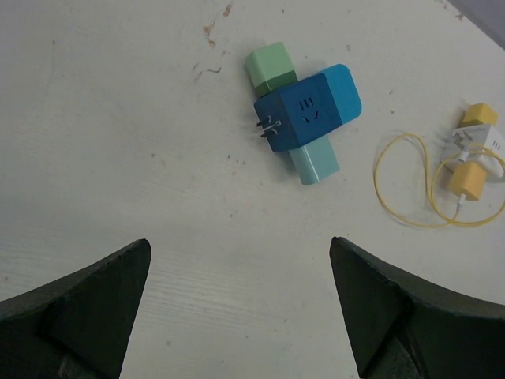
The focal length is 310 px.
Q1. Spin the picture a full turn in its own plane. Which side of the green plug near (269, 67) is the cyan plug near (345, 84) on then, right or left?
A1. Right.

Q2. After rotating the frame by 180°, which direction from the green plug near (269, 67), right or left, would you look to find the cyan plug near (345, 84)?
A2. Left.

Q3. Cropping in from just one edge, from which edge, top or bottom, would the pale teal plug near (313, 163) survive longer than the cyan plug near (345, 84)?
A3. Top.

